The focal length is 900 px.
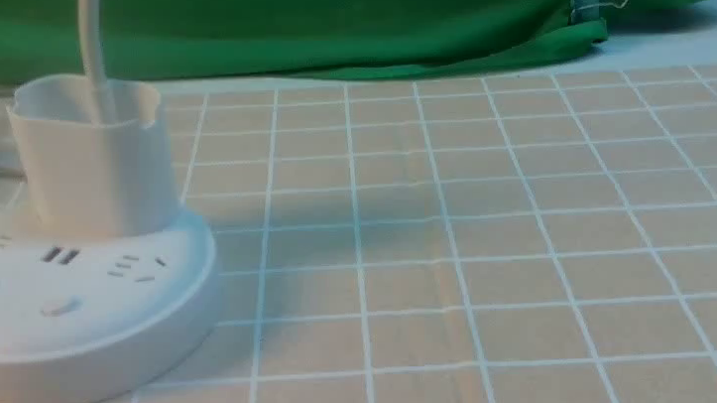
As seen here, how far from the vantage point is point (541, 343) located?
38.5cm

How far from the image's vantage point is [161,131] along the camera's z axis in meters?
0.395

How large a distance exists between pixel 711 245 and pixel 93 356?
0.969 ft

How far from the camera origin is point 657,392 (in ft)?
1.176

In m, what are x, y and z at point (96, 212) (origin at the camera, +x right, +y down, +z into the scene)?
(-0.116, 0.005, 0.401)

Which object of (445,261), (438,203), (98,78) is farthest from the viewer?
(438,203)

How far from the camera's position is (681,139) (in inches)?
21.11

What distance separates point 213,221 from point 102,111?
0.313 feet

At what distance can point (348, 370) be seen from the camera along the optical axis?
1.223ft

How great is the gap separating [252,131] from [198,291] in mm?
197

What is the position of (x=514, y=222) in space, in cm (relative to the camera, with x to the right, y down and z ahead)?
(8.1, 1.1, 46.6)

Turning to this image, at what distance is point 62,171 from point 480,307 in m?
0.194

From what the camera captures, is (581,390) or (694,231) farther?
(694,231)

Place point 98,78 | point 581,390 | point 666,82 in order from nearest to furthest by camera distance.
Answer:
point 581,390
point 98,78
point 666,82

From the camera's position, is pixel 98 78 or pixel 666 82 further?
pixel 666 82

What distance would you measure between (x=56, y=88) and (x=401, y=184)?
0.625 feet

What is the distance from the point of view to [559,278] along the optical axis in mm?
424

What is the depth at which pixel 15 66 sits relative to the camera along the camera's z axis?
0.607m

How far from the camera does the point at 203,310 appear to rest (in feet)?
1.259

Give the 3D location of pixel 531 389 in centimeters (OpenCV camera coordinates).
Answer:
(7.0, 7.6, 36.1)

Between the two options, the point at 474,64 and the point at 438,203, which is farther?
the point at 474,64

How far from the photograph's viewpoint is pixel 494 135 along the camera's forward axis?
0.546m

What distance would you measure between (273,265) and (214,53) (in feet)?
0.750
